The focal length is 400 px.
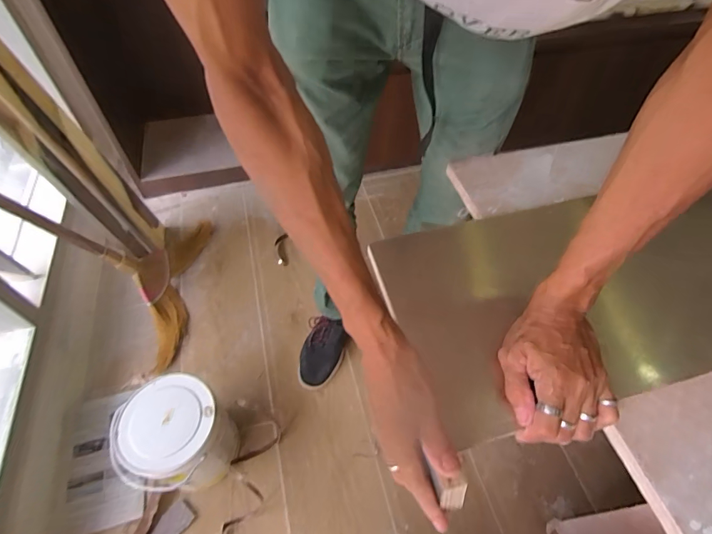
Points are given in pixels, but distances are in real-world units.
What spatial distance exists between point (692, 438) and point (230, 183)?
129.7cm

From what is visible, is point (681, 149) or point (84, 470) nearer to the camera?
point (681, 149)

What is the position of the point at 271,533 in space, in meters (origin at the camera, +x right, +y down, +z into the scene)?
(-0.166, 0.523, 0.775)

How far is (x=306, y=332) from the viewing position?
3.368 feet

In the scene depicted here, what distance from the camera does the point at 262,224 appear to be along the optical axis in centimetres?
123.5

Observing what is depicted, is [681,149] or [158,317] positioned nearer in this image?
[681,149]

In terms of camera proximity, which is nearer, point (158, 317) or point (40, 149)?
point (40, 149)

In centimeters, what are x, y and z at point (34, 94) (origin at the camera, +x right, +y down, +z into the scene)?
(-67.7, -36.4, 83.1)

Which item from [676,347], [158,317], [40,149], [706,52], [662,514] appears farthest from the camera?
[158,317]

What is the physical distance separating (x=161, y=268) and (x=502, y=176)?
908mm

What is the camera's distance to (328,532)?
78.3 cm

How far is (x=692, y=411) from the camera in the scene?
383 mm

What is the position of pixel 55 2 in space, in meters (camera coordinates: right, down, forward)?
(-0.712, -0.628, 0.938)

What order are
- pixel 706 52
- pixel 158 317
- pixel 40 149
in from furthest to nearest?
pixel 158 317 → pixel 40 149 → pixel 706 52

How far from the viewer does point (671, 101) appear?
0.27 metres

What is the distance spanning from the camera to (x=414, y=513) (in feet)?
2.64

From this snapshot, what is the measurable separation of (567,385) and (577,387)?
10mm

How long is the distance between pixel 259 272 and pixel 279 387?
0.35 metres

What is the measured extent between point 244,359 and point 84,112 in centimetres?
97.7

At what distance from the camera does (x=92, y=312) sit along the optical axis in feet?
3.40

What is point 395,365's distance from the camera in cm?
33.7

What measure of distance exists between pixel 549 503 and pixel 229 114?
36.66 inches

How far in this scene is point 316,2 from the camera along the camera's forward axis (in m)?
0.47
